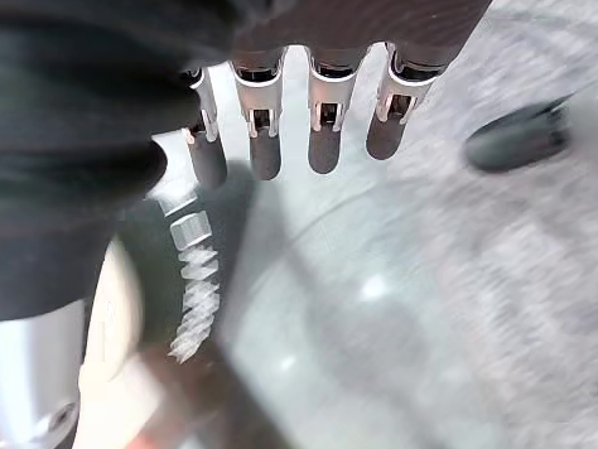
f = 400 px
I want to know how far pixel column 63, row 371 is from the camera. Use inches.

2

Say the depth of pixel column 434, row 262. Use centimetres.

63

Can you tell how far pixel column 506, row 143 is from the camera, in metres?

0.56

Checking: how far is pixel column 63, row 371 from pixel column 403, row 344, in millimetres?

670

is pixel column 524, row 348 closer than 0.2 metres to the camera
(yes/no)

No

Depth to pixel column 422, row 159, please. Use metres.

0.62

